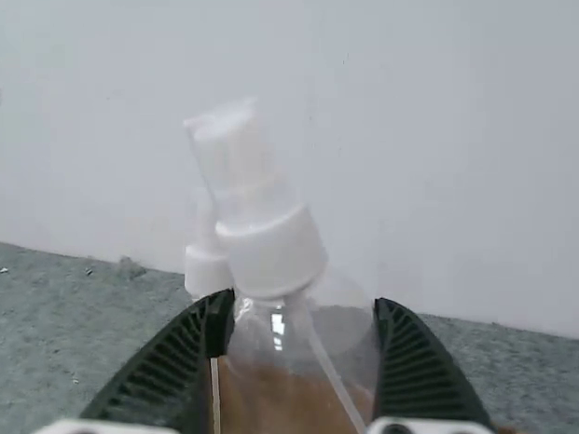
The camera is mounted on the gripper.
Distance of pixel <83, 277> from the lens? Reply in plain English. Along the camera's viewing axis, pixel <83, 277> is 43.8 centimeters out.
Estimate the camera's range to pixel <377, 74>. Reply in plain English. Pixel <377, 74> lies at roughly 27.1 centimeters from the camera.
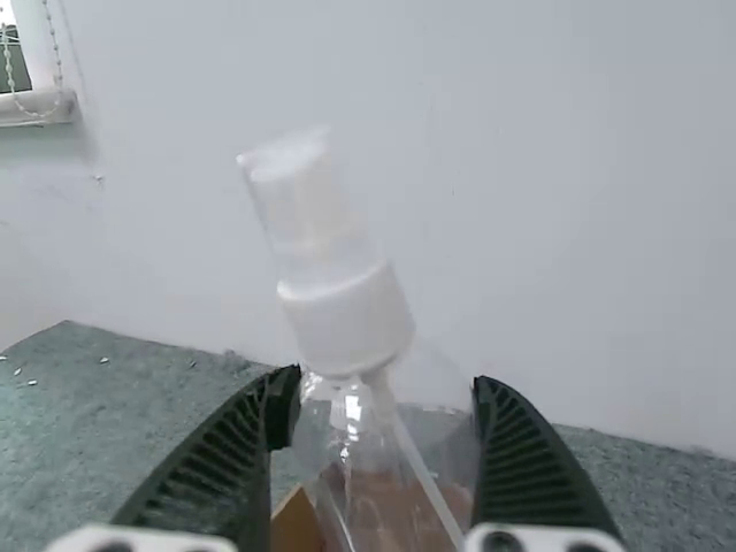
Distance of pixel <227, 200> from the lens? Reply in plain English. Along the camera's viewing axis, pixel <227, 200> is 46.2 centimeters out.
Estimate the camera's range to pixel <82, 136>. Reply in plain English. Pixel <82, 136> lies at roughly 50.8 centimeters from the camera.
